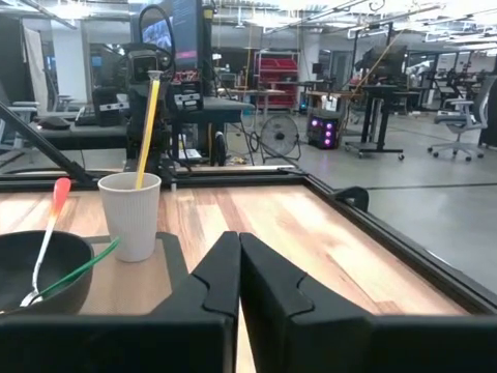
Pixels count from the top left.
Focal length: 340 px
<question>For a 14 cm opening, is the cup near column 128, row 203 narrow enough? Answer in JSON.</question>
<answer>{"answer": true}</answer>
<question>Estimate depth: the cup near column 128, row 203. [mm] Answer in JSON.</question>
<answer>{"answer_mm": 417}</answer>
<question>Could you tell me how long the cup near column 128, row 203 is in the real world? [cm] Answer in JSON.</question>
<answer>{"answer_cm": 12.4}</answer>
